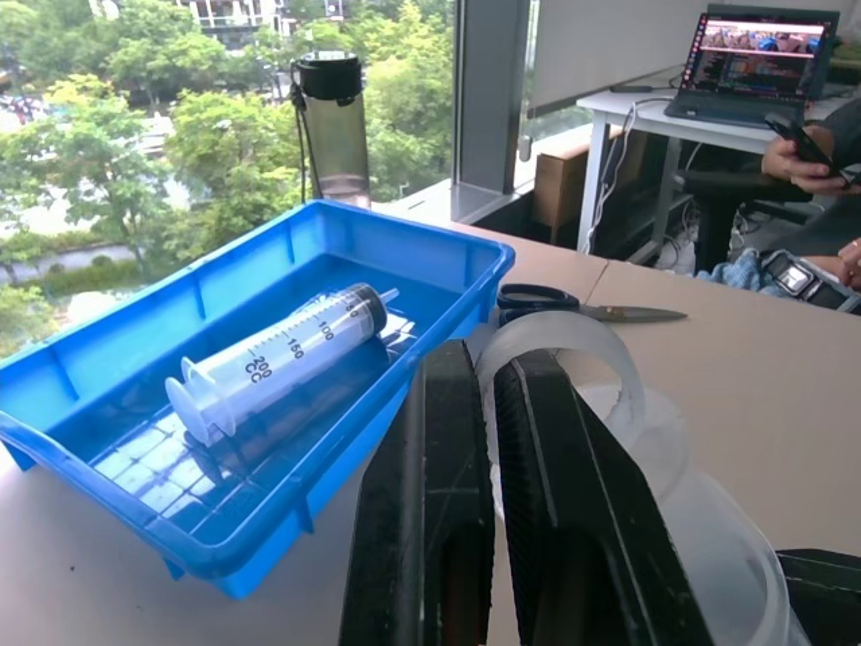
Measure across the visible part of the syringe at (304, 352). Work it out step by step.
Actual span ~ 17.4 cm
Endpoints: (176, 411), (387, 315)
Span in the image = sqrt((387 - 176)**2 + (411 - 315)**2) = 232 px
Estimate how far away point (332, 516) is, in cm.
31.0
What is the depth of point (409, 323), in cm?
47.8
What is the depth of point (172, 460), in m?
0.35
